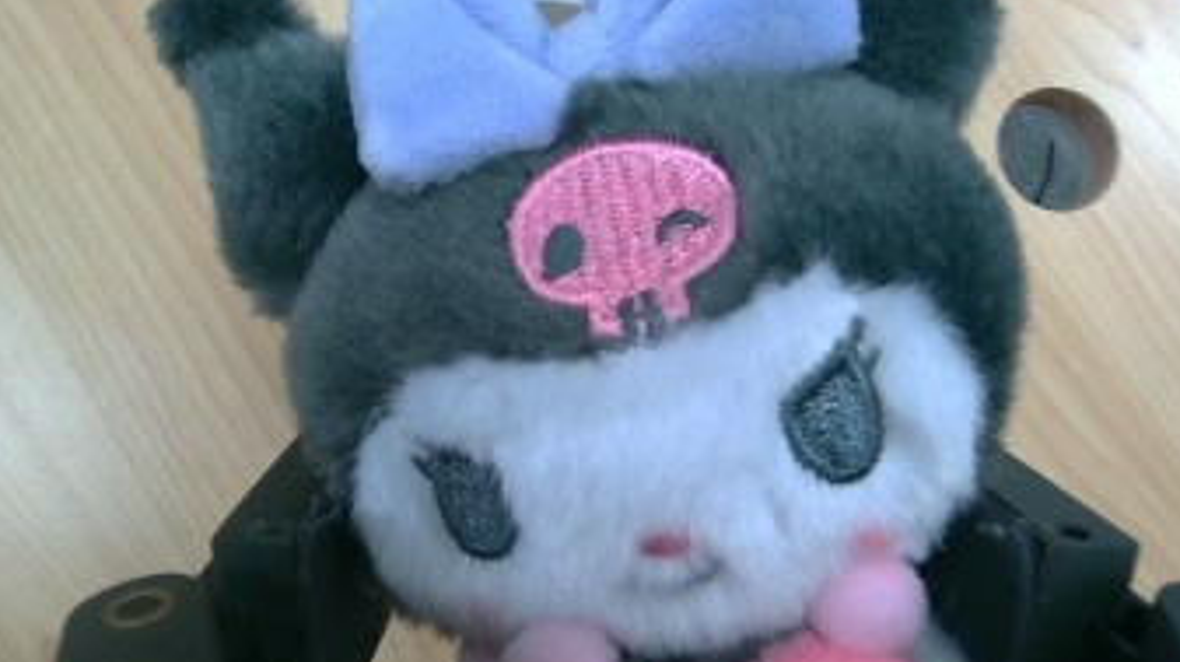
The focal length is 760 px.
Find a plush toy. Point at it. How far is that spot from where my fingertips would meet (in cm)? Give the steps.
Where the fingertips would meet: at (622, 450), depth: about 11.2 cm
Plush toy: at (618, 239), depth: about 6.3 cm
Ahead = object depth - fingertip depth = 6.3 - 11.2 = -4.9 cm
Right of the fingertips: about -0.4 cm
Down from the fingertips: about -2.0 cm
Total distance = sqrt(ahead^2 + right^2 + down^2) = sqrt((-4.9)^2 + (-0.4)^2 + (-2.0)^2) = 5.3 cm
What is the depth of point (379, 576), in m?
0.079
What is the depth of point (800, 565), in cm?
6.9
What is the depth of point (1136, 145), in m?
0.298
